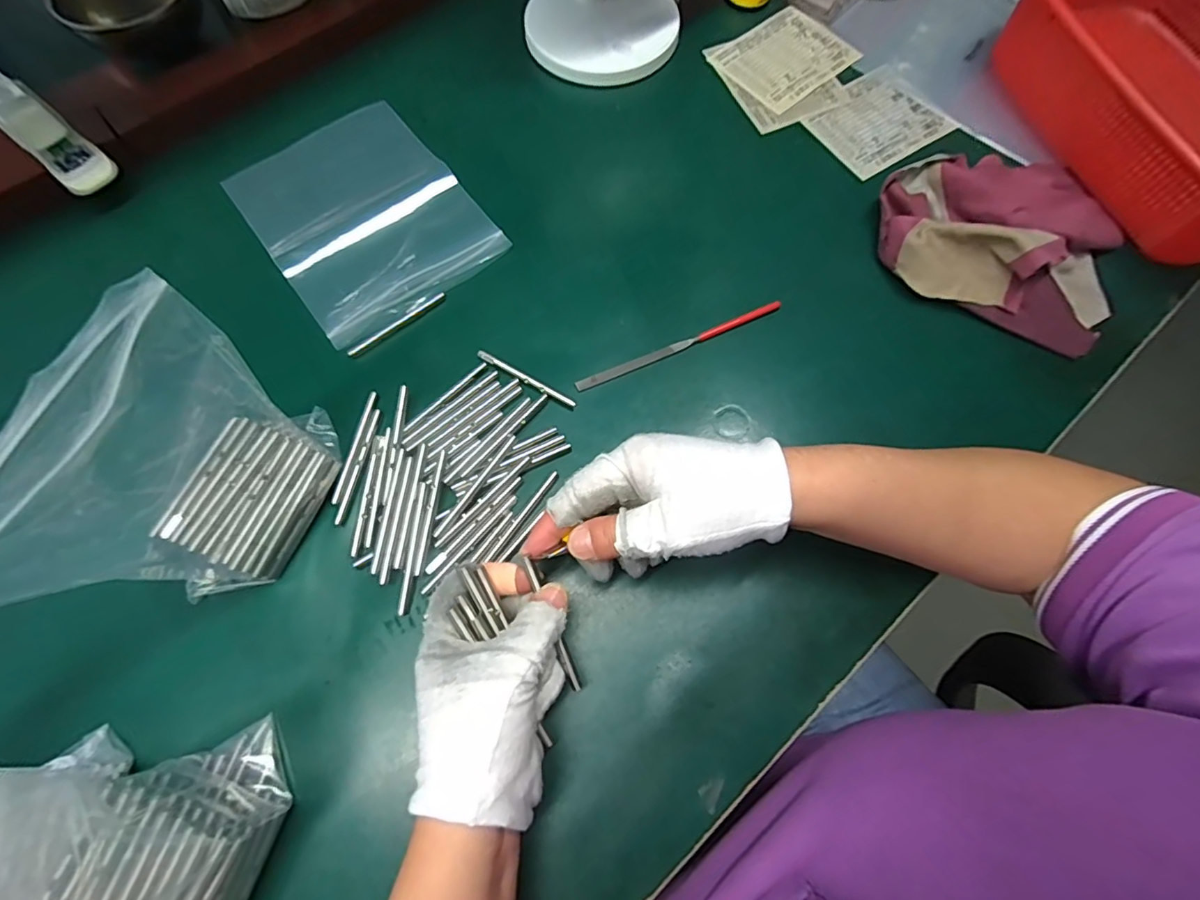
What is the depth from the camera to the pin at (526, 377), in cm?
36.3
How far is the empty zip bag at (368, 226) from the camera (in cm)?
41.4
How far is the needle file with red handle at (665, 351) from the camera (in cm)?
37.4
